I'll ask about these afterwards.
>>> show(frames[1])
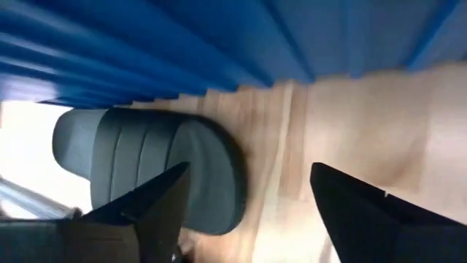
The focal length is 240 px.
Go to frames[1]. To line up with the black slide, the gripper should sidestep left.
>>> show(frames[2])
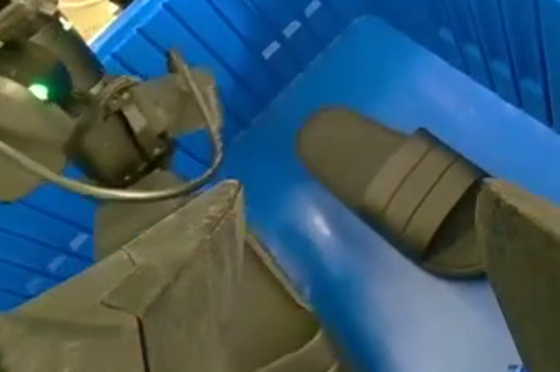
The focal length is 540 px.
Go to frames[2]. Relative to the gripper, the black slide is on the right.
